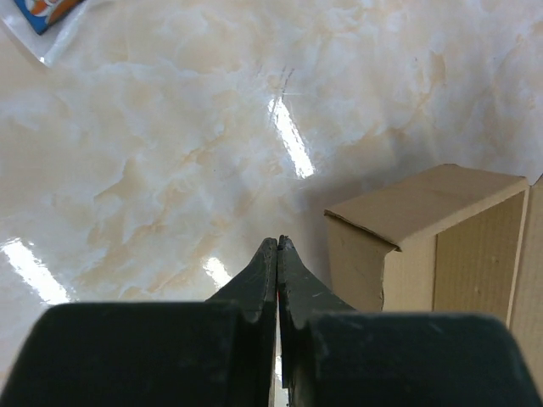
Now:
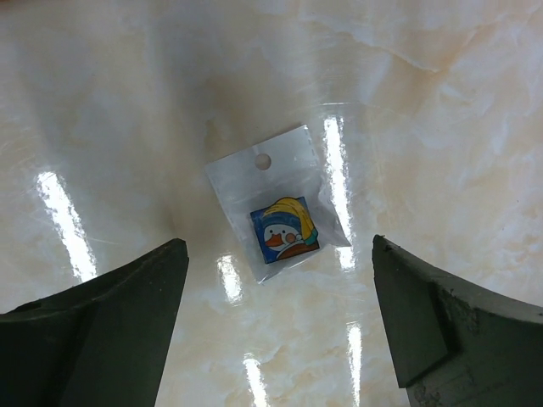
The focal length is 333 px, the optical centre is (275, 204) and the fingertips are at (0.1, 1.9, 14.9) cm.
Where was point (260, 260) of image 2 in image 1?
[30, 29]
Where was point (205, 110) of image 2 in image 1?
out of view
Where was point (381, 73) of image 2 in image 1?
out of view
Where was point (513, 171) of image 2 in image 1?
out of view
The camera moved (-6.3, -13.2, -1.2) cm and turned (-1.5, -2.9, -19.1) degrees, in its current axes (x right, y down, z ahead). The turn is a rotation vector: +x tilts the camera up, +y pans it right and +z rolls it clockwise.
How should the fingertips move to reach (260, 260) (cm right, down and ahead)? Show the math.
Match in image 1: (30, 29)
Lens distortion: small
With the camera's turn undone = (30, 29) rotated by (1.5, 2.9, 19.1) degrees = (121, -44)
Disparity in y = -44 - 260 = -304 px
Pixels from centre = -44 - 204 = -248 px
Depth = (focal length × move down - pixels from centre × move ahead) / disparity = (333 × (-13.2) - (-248) × (-1.2)) / (-304) = (-4395.6 - 297.6) / (-304) = -4693.2 / (-304) = 15.4 cm
Right of the camera = (x - centre x) × depth / focal length = (260 - 275) × 15.4 / 333 = -0.7 cm
Down from the camera = (y - centre y) × depth / focal length = (260 - 204) × 15.4 / 333 = 2.6 cm
From the fingertips = (right, down, depth) - fingertips = (-0.7, 2.6, 15.4) - (0.1, 1.9, 14.9) = (-0.8, 0.7, 0.5) cm
Between the fingers? yes
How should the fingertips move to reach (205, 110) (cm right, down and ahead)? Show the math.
Match in image 1: out of view, so can't triangulate
Depth ≈ 14.5 cm
Right of the camera = (x - centre x) × depth / focal length = (205 - 275) × 14.5 / 333 = -3.0 cm
Down from the camera = (y - centre y) × depth / focal length = (110 - 204) × 14.5 / 333 = -4.1 cm
From the fingertips = (right, down, depth) - fingertips = (-3.0, -4.1, 14.5) - (0.1, 1.9, 14.9) = (-3.1, -6.0, -0.4) cm
Between the fingers? no
